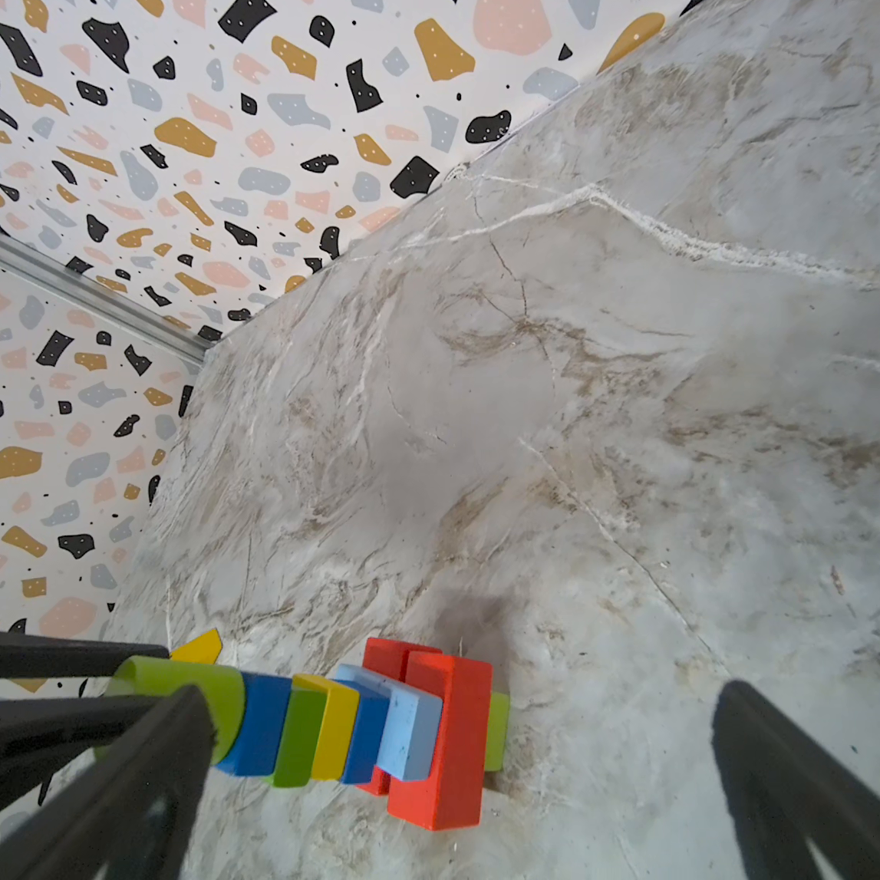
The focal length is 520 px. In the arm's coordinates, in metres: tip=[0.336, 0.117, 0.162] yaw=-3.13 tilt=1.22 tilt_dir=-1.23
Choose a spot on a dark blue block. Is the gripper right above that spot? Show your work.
Dark blue block: pixel (369, 724)
Spot straight below the gripper: (730, 757)
Error right in the picture ≈ -0.119 m
Error up in the picture ≈ 0.014 m
Picture right, in the arm's axes = (cos(yaw), sin(yaw)) = (cos(-3.13), sin(-3.13)) = (-1.000, -0.012)
Picture up, in the arm's axes = (-sin(yaw), cos(yaw)) = (0.012, -1.000)
Move = error right × picture right + error up × picture up = -0.119 × (-1.000, -0.012) + 0.014 × (0.012, -1.000) = (0.119, -0.013) m
New position = tip + move = (0.336, 0.117) + (0.119, -0.013) = (0.455, 0.104) m
Distance to move = √(0.119² + (-0.013)²) = 0.120 m
Lined up (within 0.02 m)? 0.120 ≥ 0.02, so no
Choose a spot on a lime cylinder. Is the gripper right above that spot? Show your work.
Lime cylinder: pixel (149, 677)
Spot straight below the gripper: (730, 757)
Error right in the picture ≈ -0.131 m
Error up in the picture ≈ 0.021 m
Picture right, in the arm's axes = (cos(yaw), sin(yaw)) = (cos(-3.13), sin(-3.13)) = (-1.000, -0.012)
Picture up, in the arm's axes = (-sin(yaw), cos(yaw)) = (0.012, -1.000)
Move = error right × picture right + error up × picture up = -0.131 × (-1.000, -0.012) + 0.021 × (0.012, -1.000) = (0.131, -0.019) m
New position = tip + move = (0.336, 0.117) + (0.131, -0.019) = (0.467, 0.098) m
Distance to move = √(0.131² + (-0.019)²) = 0.132 m
Lined up (within 0.02 m)? 0.132 ≥ 0.02, so no
